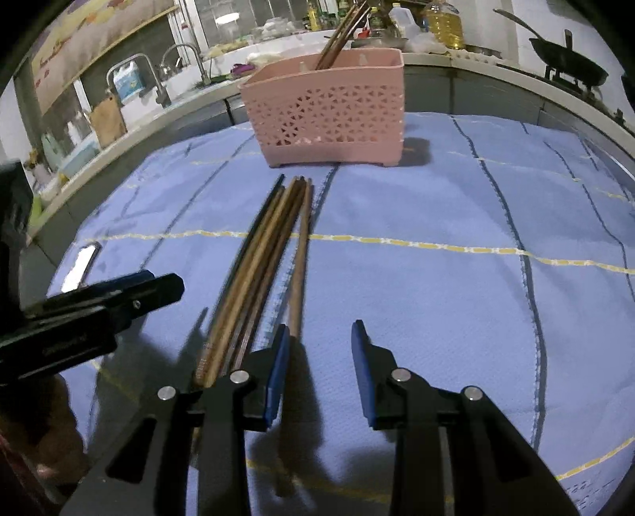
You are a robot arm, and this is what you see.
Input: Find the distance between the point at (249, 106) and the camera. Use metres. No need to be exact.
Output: About 0.20 m from the camera.
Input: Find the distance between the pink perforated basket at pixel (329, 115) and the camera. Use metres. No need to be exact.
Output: About 0.19 m from the camera.
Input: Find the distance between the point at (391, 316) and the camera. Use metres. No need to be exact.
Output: About 0.13 m from the camera.
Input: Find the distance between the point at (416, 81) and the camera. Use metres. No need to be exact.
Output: About 0.57 m from the camera.
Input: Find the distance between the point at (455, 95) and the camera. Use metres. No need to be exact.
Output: About 0.59 m from the camera.
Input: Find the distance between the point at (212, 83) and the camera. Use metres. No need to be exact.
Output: About 0.71 m from the camera.
